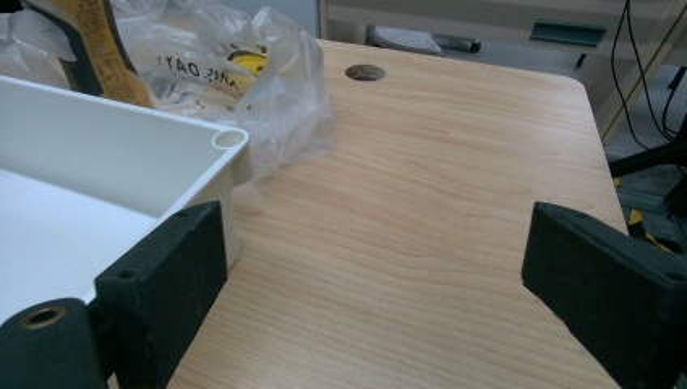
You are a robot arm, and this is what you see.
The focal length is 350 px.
The camera is separated from the wooden table at (454, 180) by 28.5 centimetres.
The camera is separated from the round dark grommet at (365, 73) by 42.6 centimetres.
The white tray at (99, 154) is at a depth of 23.6 centimetres.
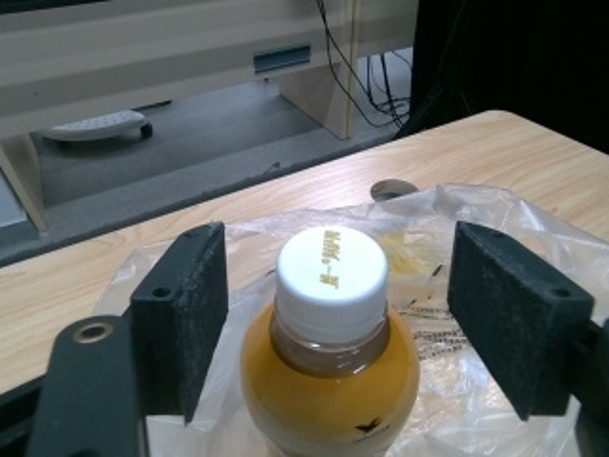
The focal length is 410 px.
The camera is separated from the juice bottle at (330, 366) by 11.3 centimetres.
The camera is separated from the spot at (406, 391) by 12.3 centimetres.
The spot at (347, 56) is at a depth of 150.0 centimetres.
